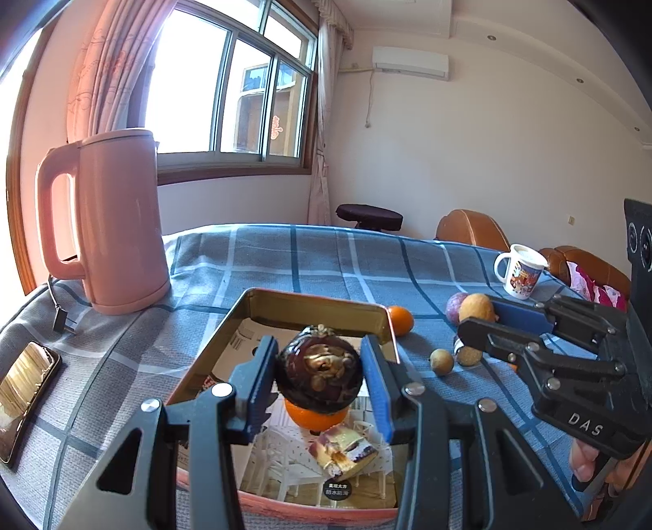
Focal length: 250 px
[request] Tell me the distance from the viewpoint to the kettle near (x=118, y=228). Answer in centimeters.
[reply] Looks like 22.9 cm.
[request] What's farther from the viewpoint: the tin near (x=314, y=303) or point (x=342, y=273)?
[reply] The farther one is point (x=342, y=273).
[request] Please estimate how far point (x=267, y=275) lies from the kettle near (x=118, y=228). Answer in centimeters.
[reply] Roughly 23.0 cm.
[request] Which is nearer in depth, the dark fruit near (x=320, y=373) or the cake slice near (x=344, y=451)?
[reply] The dark fruit, it seems.
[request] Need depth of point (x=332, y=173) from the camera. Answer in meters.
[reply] I'd estimate 2.533 m.
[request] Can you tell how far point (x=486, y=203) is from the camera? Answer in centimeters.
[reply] 203.9 cm from the camera.
